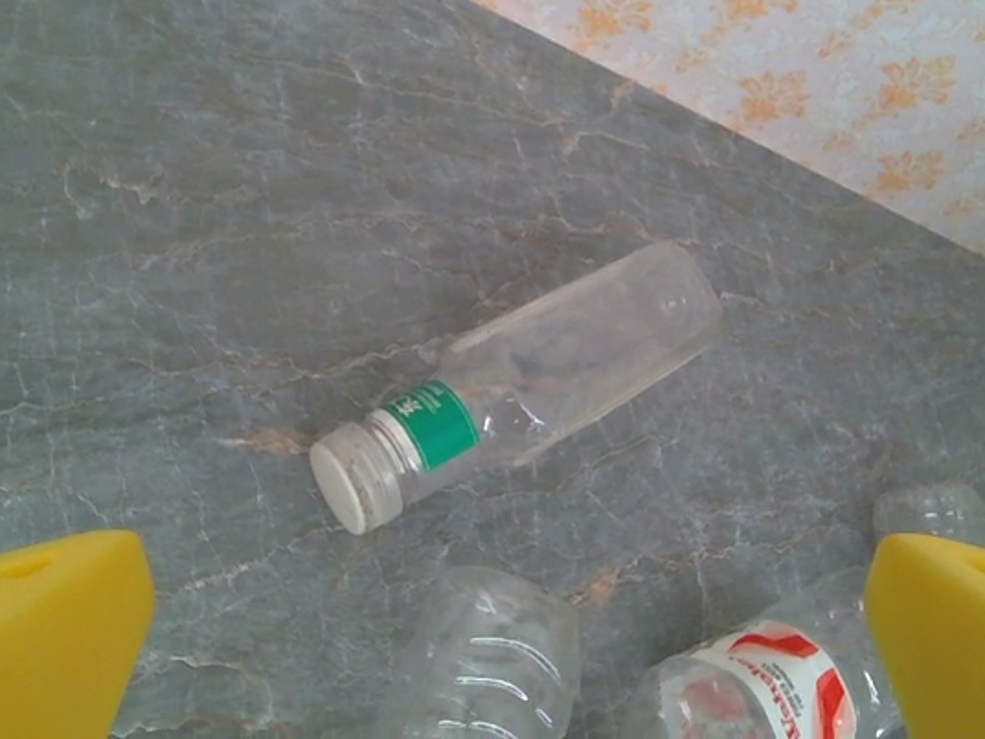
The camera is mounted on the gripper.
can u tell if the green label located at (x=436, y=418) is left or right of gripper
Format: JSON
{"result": "left"}
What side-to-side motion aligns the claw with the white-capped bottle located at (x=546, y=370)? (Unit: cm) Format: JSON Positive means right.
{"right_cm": 1.6}
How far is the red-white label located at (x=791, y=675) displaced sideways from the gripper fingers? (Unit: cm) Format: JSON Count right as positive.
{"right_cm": 11.6}
